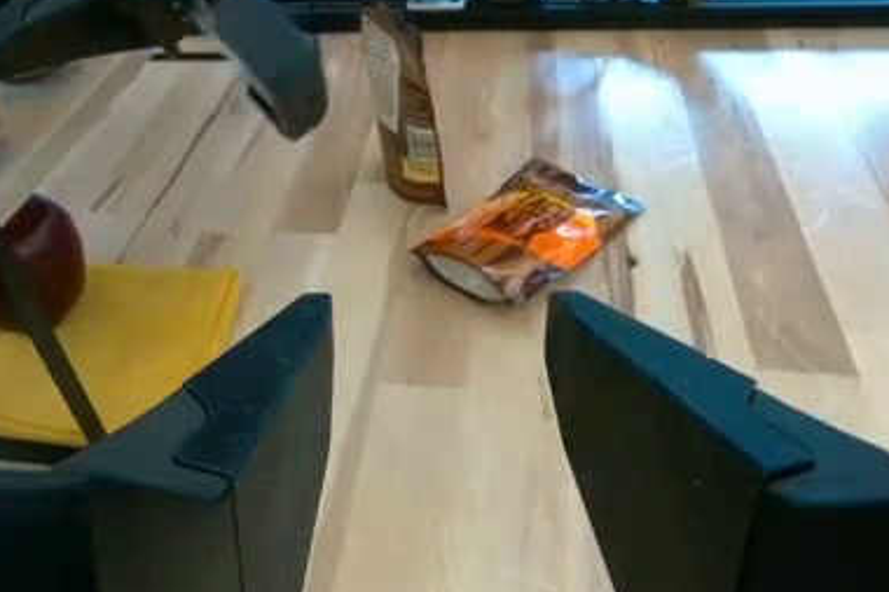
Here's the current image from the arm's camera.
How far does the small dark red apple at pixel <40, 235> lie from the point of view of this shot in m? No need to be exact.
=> 0.38
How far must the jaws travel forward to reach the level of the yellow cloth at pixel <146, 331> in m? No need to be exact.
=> 0.26
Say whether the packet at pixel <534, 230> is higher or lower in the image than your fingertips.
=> higher
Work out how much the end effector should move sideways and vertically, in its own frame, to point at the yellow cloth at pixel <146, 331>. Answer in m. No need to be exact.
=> left 0.12, down 0.14
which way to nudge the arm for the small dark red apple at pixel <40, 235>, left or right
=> left
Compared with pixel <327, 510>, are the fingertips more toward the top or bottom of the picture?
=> top
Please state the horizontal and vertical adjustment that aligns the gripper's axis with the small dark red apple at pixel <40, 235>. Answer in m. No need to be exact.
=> left 0.17, down 0.09
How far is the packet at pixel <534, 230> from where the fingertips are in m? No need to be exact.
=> 0.33
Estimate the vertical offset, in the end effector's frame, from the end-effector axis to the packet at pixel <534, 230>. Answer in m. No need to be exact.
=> down 0.10
